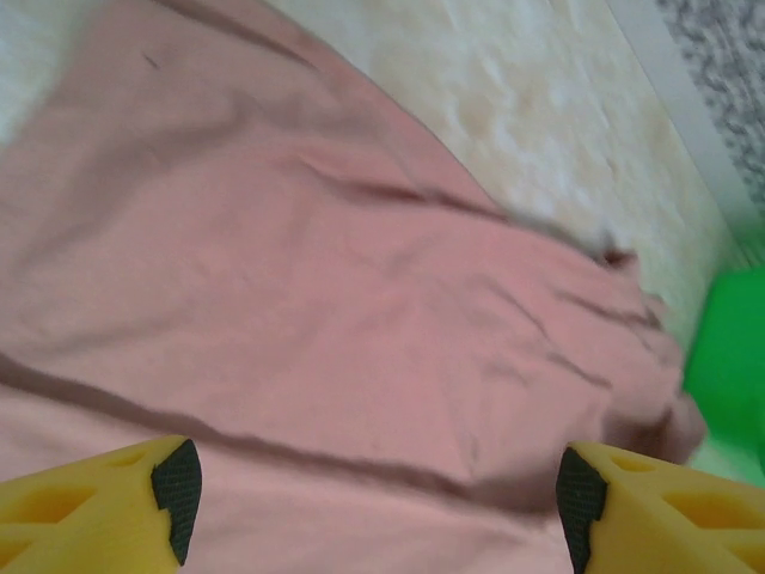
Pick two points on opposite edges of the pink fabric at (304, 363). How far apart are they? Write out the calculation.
True size ≈ 27.4 cm
Edge pixels: (199, 514), (450, 155)
Apparent size = √((450 - 199)² + (514 - 155)²) = 438 px
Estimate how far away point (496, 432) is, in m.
0.372
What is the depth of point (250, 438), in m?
0.263
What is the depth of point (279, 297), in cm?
26.9
